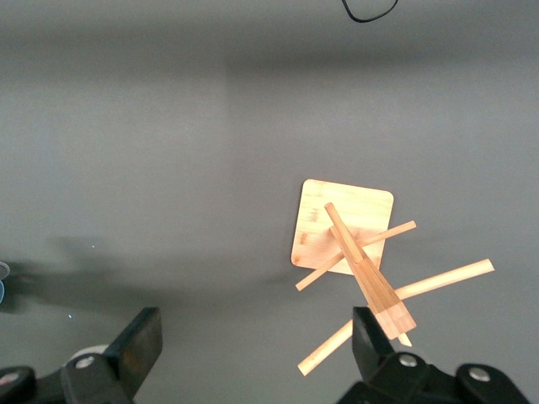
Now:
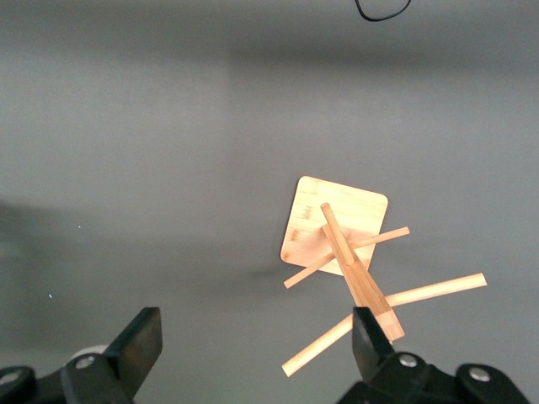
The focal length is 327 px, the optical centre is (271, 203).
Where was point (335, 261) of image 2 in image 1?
[344, 260]
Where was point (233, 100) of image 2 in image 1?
[233, 111]
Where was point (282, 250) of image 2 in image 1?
[292, 254]
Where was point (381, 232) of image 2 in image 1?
[388, 228]
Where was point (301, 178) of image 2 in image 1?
[306, 182]
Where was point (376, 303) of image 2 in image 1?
[386, 297]
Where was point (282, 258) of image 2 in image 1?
[293, 262]
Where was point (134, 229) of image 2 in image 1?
[146, 244]
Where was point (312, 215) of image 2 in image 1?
[319, 217]
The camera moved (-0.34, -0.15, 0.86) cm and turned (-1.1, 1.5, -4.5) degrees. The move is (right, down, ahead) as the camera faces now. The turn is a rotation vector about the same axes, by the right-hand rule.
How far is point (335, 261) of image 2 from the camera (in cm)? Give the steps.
In image 1: (344, 260)
Lens distortion: small
Corrected for the turn = (344, 260) rotated by (1.1, -1.5, 4.5) degrees = (330, 258)
Shift in x = 330 − 335 = -5 px, too small to triangulate
Depth by eye ≈ 60.4 cm
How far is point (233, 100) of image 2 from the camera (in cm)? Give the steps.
In image 1: (233, 111)
Lens distortion: small
Corrected for the turn = (233, 111) rotated by (1.1, -1.5, 4.5) degrees = (232, 101)
Shift in x = 232 − 233 = -1 px, too small to triangulate
Depth by eye ≈ 57.0 cm
